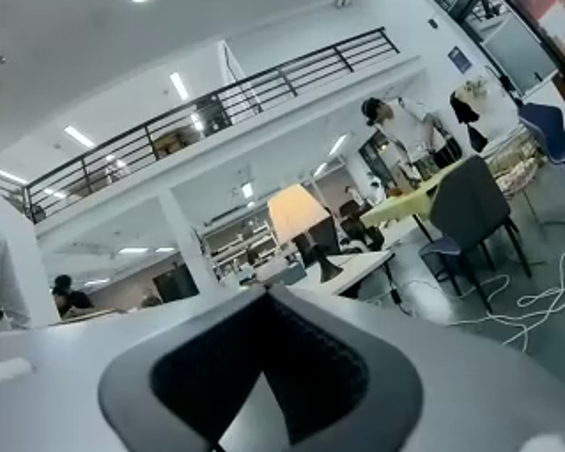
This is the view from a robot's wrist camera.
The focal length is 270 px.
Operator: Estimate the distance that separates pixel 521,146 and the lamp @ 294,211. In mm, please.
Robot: Between pixel 521,146 and the lamp @ 294,211, the distance is 3642 millimetres.
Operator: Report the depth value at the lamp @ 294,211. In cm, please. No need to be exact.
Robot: From where the picture was taken, the lamp @ 294,211 is about 95 centimetres away.
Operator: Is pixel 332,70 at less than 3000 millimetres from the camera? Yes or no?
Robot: No.
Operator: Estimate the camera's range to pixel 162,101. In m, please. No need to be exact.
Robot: From the lens, pixel 162,101 is about 6.04 metres away.
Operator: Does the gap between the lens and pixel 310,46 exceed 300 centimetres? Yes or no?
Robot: Yes.
